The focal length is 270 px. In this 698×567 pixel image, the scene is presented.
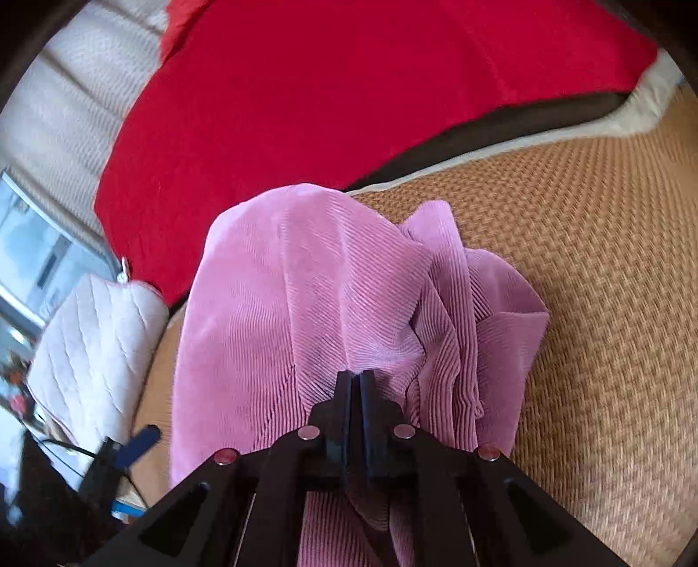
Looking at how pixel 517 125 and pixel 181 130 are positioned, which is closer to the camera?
pixel 517 125

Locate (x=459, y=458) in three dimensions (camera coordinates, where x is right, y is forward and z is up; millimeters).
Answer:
(33, 62, -50)

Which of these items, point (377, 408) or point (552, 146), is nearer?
point (377, 408)

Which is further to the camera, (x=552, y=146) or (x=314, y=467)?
(x=552, y=146)

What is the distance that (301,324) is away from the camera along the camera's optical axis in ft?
0.413

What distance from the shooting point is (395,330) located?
4.30 inches

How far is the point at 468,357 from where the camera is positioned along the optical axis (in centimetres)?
9.9

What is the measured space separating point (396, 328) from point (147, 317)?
25.33 inches

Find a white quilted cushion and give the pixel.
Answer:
(93, 341)

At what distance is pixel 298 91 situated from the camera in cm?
31.0

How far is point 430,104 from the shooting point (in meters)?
0.261

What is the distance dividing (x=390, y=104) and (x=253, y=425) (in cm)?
34.6

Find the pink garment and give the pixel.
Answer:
[282, 284]

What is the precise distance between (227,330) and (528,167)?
24.4 centimetres

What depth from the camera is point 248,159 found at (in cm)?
38.1

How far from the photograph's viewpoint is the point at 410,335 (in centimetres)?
11.0

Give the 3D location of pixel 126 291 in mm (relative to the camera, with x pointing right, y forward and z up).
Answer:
(-563, 518, -6)

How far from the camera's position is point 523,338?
0.333ft

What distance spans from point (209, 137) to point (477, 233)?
465 mm
